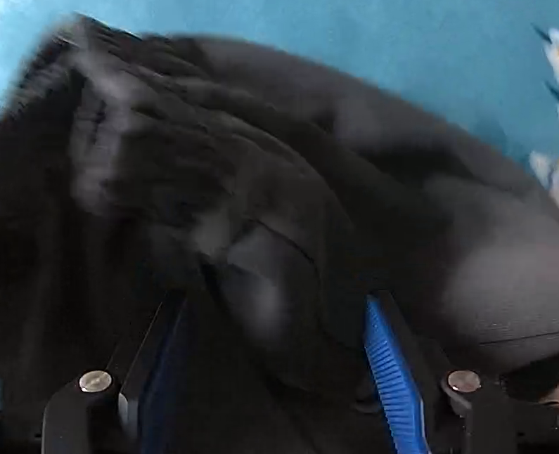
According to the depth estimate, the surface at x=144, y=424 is 2.7 inches from the camera.
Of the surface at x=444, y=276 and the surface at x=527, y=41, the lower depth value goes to the surface at x=444, y=276.
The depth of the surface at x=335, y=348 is 5.7 inches.
